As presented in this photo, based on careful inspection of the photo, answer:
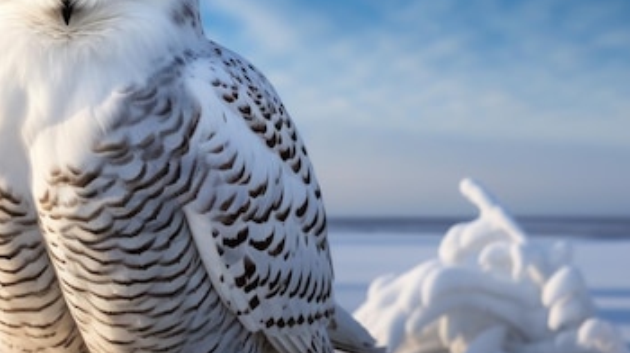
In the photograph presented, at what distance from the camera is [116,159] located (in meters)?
1.15

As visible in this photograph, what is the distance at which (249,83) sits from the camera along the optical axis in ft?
4.51

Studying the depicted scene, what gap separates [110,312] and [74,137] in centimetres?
26

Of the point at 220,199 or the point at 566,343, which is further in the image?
the point at 566,343

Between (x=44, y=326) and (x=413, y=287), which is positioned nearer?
(x=44, y=326)

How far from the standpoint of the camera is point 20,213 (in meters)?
1.21

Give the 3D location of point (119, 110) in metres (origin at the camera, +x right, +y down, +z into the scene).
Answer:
(-0.25, -0.09, 1.15)

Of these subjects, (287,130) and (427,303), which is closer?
(287,130)

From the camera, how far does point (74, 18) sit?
1.15m

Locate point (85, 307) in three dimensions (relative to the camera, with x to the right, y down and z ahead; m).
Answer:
(-0.33, 0.19, 1.26)

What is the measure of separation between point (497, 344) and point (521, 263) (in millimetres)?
272

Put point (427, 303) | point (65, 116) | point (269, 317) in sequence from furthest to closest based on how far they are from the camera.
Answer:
point (427, 303) → point (269, 317) → point (65, 116)

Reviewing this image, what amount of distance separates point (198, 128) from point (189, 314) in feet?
0.92

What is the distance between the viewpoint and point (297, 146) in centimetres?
149

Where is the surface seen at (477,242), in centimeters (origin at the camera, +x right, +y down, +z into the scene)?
(56, 23, 316)

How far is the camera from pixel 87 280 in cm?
123

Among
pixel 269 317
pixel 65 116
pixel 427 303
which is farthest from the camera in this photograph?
pixel 427 303

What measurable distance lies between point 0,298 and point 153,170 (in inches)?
13.7

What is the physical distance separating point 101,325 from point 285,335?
1.09ft

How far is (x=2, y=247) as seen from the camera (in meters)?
1.24

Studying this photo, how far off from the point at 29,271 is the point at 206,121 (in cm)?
34

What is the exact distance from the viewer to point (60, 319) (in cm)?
136

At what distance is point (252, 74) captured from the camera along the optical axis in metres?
1.43
